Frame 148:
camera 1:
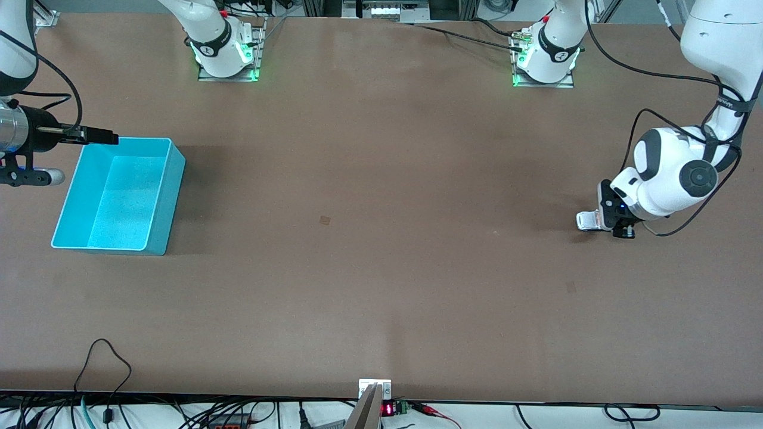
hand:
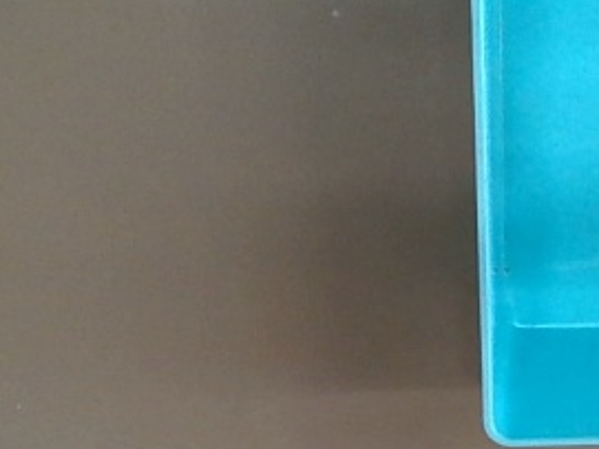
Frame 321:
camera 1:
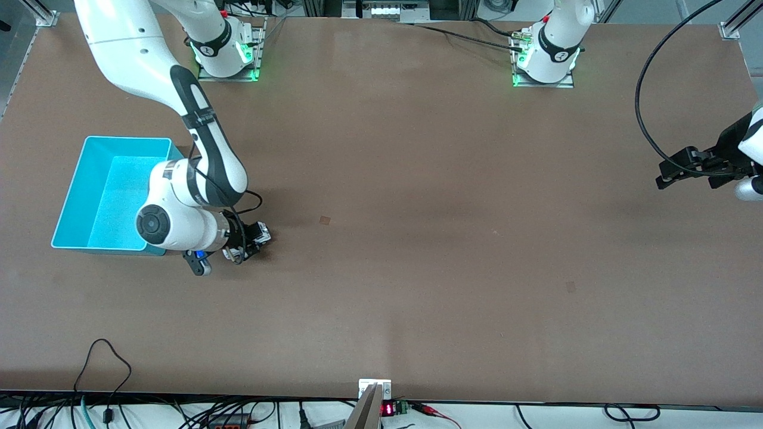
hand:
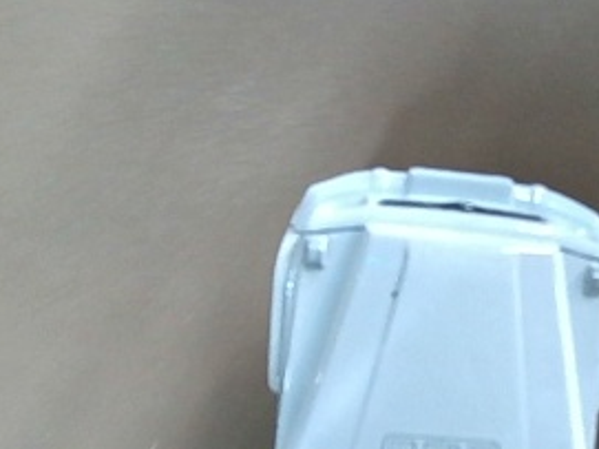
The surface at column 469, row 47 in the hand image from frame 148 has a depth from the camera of 436 mm.
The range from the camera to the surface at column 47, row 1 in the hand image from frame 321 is 182 mm.
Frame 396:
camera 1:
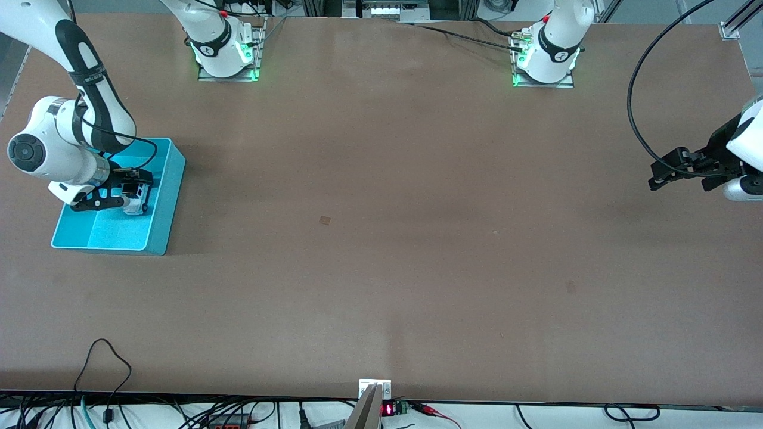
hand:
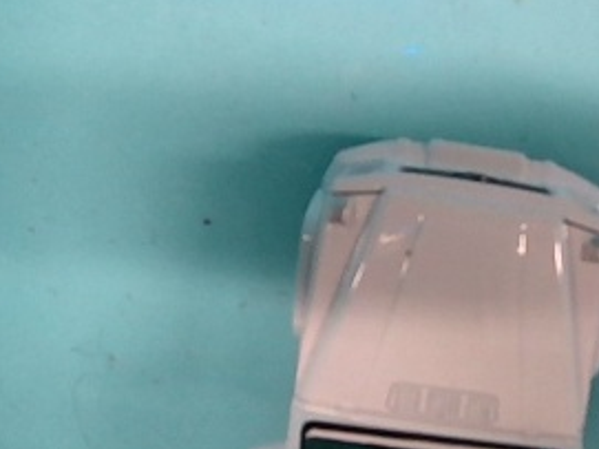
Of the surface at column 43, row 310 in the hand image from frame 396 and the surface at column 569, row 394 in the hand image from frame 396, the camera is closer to the surface at column 569, row 394 in the hand image from frame 396.
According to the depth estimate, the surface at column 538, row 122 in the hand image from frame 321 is 175 mm from the camera.
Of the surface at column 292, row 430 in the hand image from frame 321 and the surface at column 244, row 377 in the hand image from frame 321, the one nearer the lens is the surface at column 292, row 430 in the hand image from frame 321.
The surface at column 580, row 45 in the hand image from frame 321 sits 170 mm from the camera.
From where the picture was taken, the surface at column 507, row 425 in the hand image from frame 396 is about 117 mm away.
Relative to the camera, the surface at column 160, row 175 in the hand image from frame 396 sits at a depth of 163 mm.
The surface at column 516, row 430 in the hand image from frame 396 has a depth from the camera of 116 mm.
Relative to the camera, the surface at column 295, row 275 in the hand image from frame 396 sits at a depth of 164 mm.
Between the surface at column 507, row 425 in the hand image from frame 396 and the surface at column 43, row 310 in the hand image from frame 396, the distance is 96 mm.
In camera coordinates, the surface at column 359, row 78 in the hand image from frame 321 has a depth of 178 mm.
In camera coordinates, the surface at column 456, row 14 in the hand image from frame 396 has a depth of 148 mm.
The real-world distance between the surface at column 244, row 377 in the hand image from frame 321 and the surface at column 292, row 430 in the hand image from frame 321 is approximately 81 mm.
